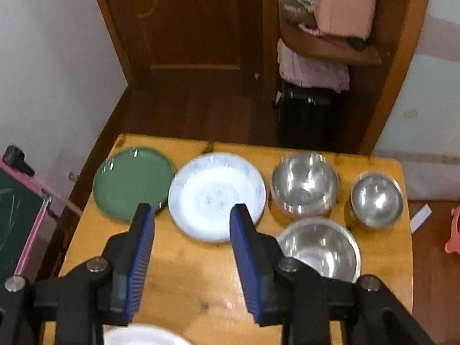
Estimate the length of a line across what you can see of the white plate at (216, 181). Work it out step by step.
True size ~ 18.1 cm
Edges: (175, 222), (257, 170)
Size in the image = sqrt((257 - 175)**2 + (222 - 170)**2) = 97 px
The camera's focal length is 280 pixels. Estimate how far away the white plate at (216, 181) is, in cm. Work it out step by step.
Distance from the camera = focal length * true size / size in the image = 280 * 18.1 / 97 = 52.2 cm
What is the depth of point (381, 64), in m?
0.645
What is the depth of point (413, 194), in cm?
100.1
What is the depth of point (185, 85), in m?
1.712
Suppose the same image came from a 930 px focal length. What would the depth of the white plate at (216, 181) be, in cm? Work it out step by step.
Distance from the camera = focal length * true size / size in the image = 930 * 18.1 / 97 = 173.5 cm
